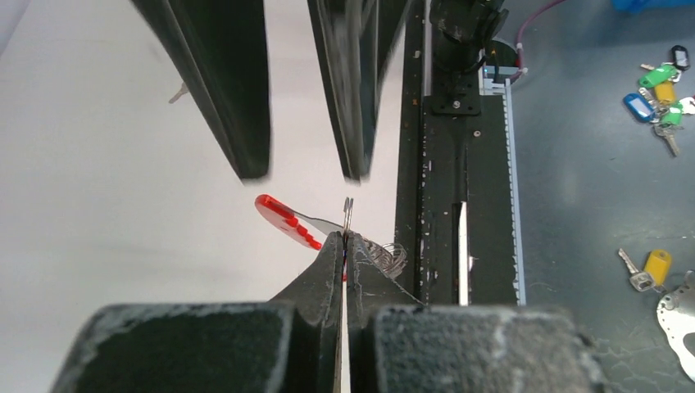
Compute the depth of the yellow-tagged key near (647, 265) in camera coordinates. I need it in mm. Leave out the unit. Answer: 430
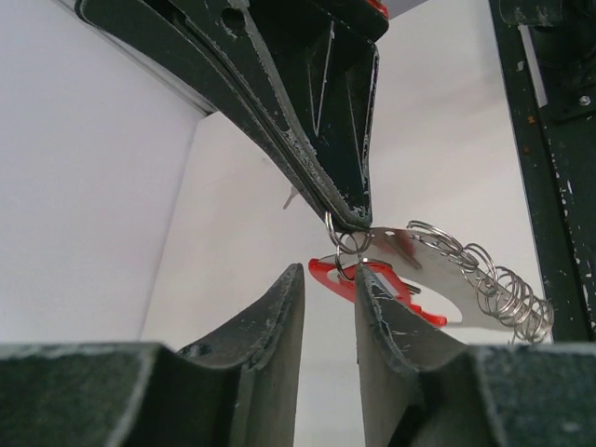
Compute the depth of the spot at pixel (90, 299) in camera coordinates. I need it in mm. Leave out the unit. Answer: 750
